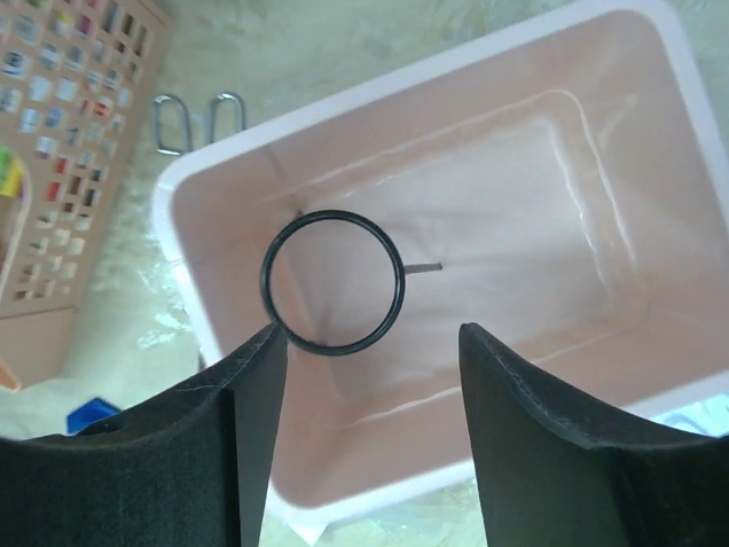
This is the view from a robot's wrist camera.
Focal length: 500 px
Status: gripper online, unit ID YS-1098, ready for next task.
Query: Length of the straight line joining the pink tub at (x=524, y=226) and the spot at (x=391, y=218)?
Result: That's roughly 105 mm.
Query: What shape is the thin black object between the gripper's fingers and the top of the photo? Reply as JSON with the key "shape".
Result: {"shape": "ring"}
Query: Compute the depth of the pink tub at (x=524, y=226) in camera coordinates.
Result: Roughly 391 mm.
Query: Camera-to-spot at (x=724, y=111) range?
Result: The camera is 379 mm from the spot at (x=724, y=111).
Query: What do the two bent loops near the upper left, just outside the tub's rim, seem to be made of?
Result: Metal wire
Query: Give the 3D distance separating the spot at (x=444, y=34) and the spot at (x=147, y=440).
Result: Estimated: 402 mm.
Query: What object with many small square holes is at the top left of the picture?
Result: A perforated basket
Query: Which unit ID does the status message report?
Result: The status message reports unit ID YS-1098.
